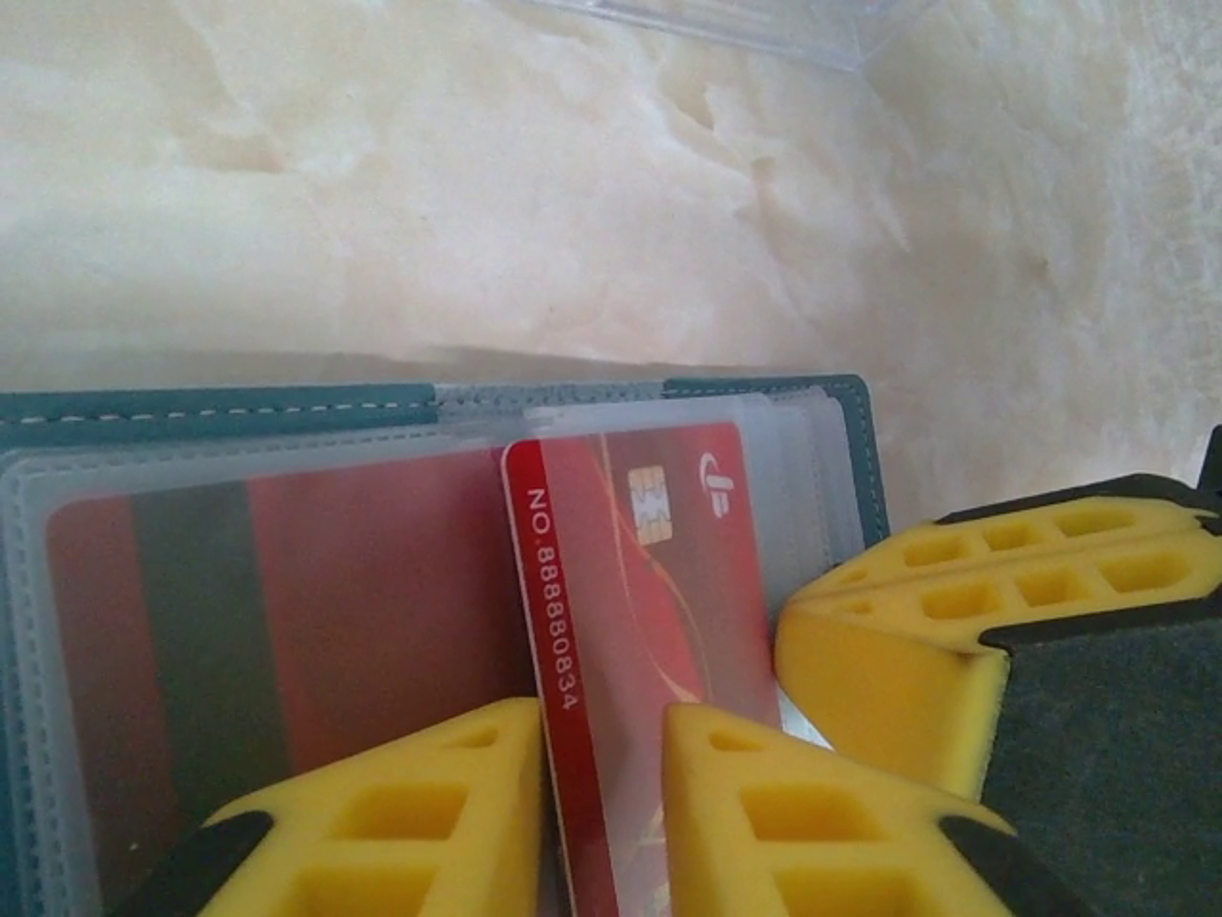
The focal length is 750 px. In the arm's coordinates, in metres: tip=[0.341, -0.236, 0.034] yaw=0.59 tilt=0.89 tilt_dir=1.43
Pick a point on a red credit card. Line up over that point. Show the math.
Red credit card: at (634, 535)
Going straight down, the gripper lands at: (600, 738)
Error right in the image ≈ 0.006 m
Error up in the image ≈ 0.026 m
Image right, in the arm's axes = (cos(yaw), sin(yaw)) = (cos(0.59), sin(0.59)) = (0.831, 0.556)
Image up, in the arm's axes = (-sin(yaw), cos(yaw)) = (-0.556, 0.831)
Move = error right · image right + error up · image up = 0.006 · (0.831, 0.556) + 0.026 · (-0.556, 0.831) = (-0.009, 0.025) m
Target = tip + move = (0.341, -0.236) + (-0.009, 0.025) = (0.332, -0.211) m
Distance to move = √((-0.009)² + 0.025²) = 0.027 m
Lined up before the move (within 0.02 m)? 0.027 ≥ 0.02, so no
